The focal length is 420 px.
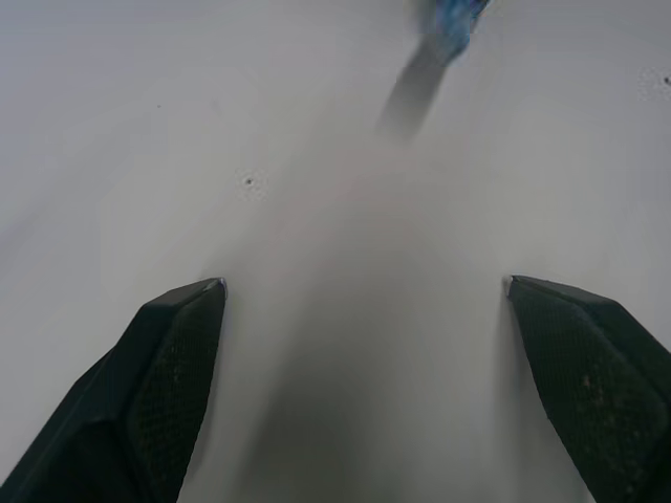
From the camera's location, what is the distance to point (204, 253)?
0.108 m

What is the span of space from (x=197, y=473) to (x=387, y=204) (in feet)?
0.259

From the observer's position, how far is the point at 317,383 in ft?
0.312

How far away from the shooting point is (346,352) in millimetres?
98

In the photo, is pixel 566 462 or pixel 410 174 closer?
pixel 566 462

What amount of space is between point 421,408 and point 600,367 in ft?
0.126

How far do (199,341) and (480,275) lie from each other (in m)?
0.069

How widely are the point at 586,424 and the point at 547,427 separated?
24 mm

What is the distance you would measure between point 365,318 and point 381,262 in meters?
0.015

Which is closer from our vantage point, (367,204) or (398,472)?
(398,472)

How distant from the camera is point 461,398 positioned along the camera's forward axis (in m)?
0.093

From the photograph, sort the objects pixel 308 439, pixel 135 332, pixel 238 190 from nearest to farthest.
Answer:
1. pixel 135 332
2. pixel 308 439
3. pixel 238 190

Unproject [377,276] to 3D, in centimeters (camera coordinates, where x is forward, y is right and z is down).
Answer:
(10.6, 1.1, 0.6)

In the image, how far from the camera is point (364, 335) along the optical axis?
100 mm

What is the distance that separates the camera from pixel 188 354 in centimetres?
7.6

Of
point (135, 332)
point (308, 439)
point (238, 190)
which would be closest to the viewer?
point (135, 332)

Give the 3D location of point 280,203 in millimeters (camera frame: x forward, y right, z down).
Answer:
(114, -15, -14)

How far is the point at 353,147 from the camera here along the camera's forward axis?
12.2 cm

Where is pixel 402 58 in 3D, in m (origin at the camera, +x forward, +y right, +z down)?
(0.134, 0.022, -0.064)

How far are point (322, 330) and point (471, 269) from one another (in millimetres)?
41

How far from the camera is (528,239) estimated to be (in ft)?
0.359

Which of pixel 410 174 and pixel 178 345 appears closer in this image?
pixel 178 345

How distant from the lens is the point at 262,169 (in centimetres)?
11.8
